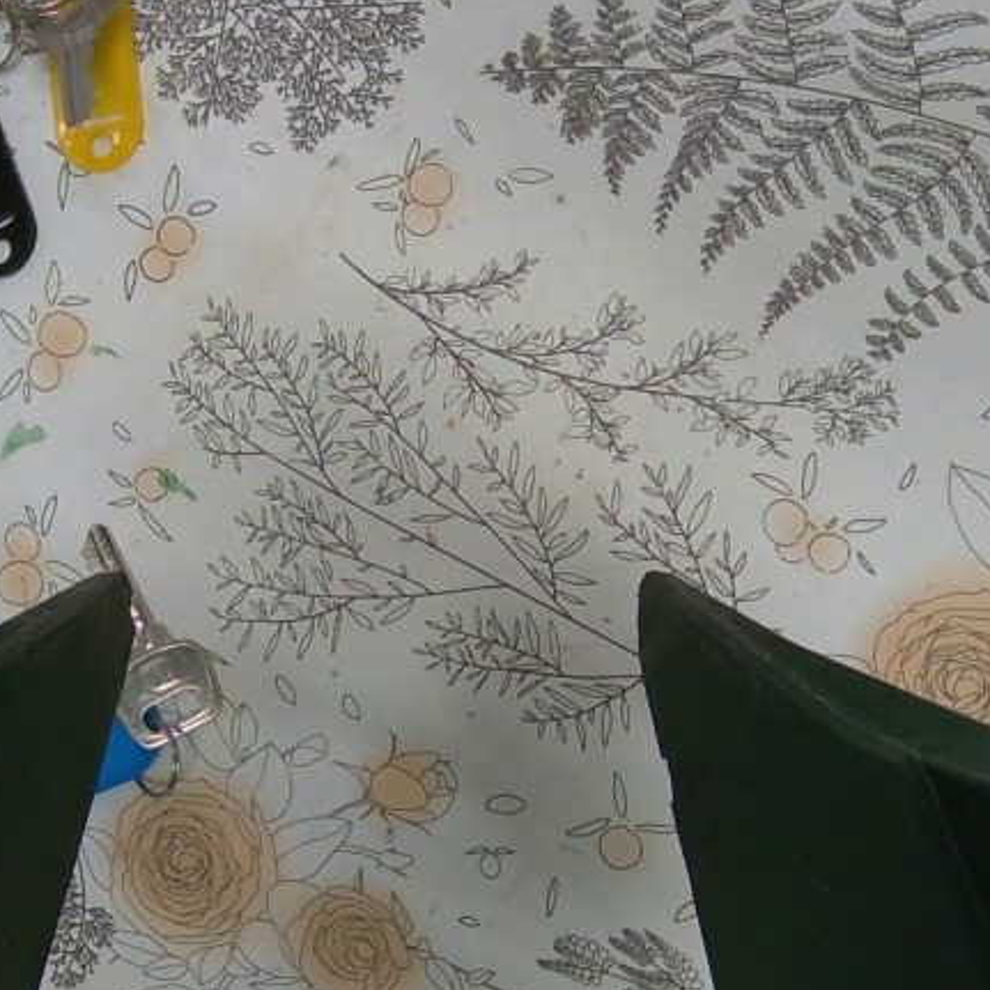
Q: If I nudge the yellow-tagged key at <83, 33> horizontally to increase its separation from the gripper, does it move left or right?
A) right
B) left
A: B
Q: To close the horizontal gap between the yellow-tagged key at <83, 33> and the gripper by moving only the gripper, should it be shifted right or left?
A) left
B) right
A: A
